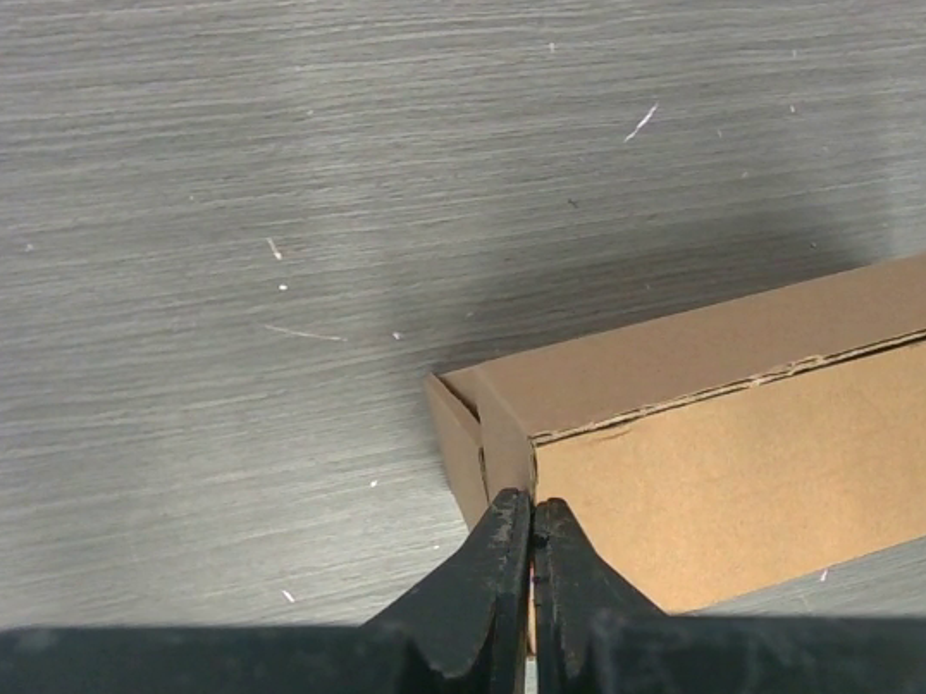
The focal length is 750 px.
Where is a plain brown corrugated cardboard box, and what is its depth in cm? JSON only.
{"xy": [770, 431], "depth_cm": 20.5}
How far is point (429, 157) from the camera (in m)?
0.348
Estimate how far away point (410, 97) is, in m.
0.342
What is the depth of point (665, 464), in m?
0.199
